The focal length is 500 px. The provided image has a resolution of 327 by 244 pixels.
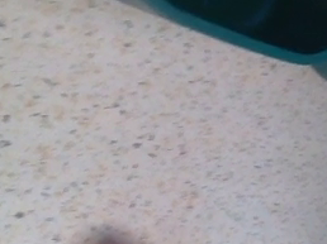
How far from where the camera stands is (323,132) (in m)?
0.36

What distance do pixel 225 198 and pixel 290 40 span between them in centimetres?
11.2

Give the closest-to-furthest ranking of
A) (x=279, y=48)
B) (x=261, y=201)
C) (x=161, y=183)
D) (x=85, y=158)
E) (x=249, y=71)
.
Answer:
(x=279, y=48) → (x=85, y=158) → (x=161, y=183) → (x=249, y=71) → (x=261, y=201)

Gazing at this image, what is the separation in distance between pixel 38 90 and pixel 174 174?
9.5 cm

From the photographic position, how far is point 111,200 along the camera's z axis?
0.900 ft

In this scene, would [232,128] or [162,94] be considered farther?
[232,128]

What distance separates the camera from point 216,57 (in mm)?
297

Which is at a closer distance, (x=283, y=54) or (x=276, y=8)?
(x=283, y=54)

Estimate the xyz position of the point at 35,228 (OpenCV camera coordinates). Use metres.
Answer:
(-0.064, 0.054, 0.253)

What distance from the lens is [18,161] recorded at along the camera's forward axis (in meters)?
0.24

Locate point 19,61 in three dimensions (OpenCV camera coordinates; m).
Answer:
(-0.065, -0.027, 0.236)

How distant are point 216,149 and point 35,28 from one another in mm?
131

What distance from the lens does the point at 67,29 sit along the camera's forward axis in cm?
24.6

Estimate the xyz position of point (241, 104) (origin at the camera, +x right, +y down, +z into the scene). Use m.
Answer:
(0.050, -0.011, 0.314)

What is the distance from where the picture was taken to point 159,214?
293mm

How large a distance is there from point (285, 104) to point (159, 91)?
10.3cm

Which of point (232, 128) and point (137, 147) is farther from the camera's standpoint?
point (232, 128)

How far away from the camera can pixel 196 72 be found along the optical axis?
29.1cm

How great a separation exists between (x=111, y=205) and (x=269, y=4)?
15.3cm

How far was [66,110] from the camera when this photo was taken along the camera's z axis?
25.2 centimetres

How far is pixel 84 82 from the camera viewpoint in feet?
0.84

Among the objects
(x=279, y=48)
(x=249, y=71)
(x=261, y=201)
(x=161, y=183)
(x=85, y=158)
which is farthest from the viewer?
(x=261, y=201)

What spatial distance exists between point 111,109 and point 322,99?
171 mm
